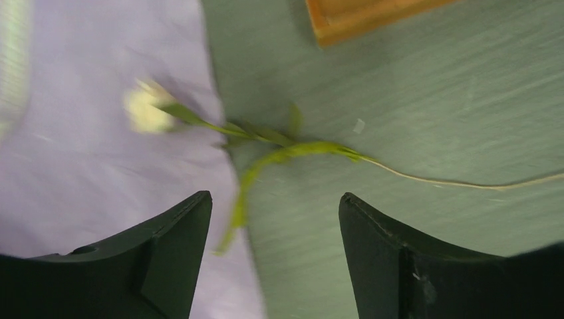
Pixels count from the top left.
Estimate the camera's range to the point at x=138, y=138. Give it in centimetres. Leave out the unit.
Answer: 29.2
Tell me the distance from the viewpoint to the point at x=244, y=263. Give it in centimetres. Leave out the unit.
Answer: 30.0
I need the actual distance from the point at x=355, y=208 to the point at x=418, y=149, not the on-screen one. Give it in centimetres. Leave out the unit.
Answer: 16.3
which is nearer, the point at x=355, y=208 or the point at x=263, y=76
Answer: point at x=355, y=208
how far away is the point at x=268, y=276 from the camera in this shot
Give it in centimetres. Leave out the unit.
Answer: 30.1
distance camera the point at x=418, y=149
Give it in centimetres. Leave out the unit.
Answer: 25.1
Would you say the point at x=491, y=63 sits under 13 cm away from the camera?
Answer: No.
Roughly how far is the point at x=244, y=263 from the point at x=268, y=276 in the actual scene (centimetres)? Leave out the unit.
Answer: 2.9
